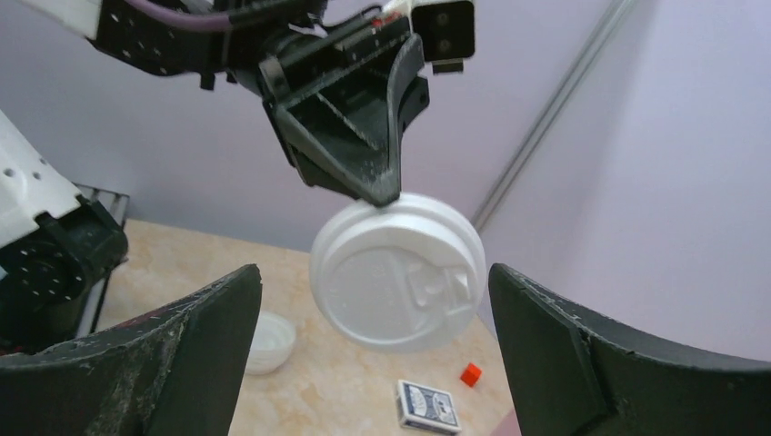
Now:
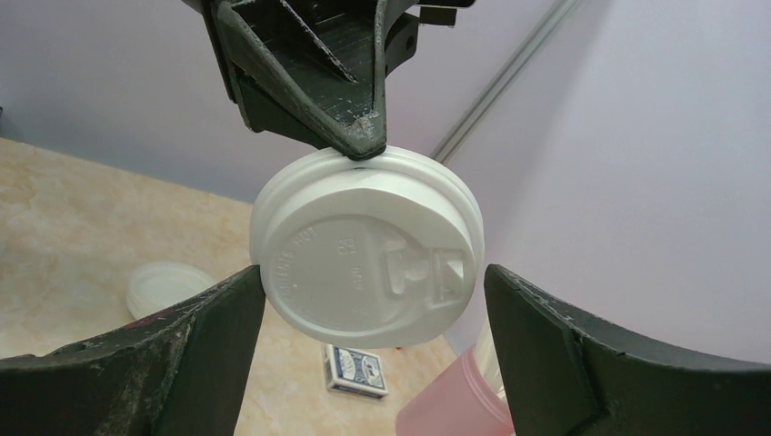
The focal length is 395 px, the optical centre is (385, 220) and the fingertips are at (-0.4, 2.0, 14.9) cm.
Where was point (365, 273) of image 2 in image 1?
[395, 291]
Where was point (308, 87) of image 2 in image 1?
[342, 157]
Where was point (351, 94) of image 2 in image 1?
[373, 158]
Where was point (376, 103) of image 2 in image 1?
[391, 162]
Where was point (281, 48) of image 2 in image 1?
[323, 128]
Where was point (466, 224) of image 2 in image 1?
[467, 246]
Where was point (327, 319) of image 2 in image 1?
[371, 330]
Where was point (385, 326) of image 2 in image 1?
[417, 333]
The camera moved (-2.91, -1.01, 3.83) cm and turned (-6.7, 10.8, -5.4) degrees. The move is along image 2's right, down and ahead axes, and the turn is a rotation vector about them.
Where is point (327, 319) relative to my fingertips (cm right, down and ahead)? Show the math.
Same point in image 1: (371, 330)
Lens distortion: small
With the camera's turn undone = (371, 330) rotated by (6.7, -10.8, 5.4) degrees = (288, 278)
Shift in y = 278 − 319 = -41 px
Pixels from centre = 278 − 220 = 58 px
Depth = (focal length × move down − pixels from centre × move ahead) ÷ shift = (395 × (-1.01) − 58 × 3.83) ÷ (-41) = (-398.95 − 222.14) ÷ (-41) = -621.09 ÷ (-41) = 15.1 cm
Right of the camera = (x − centre x) × depth ÷ focal length = (327 − 385) × 15.1 ÷ 395 = -2.2 cm
Down from the camera = (y − centre y) × depth ÷ focal length = (319 − 220) × 15.1 ÷ 395 = 3.8 cm
Offset = (right, down, depth) − fingertips = (-2.2, 3.8, 15.1) − (-0.4, 2.0, 14.9) = (-1.8, 1.8, 0.2) cm
Between the fingers? maybe
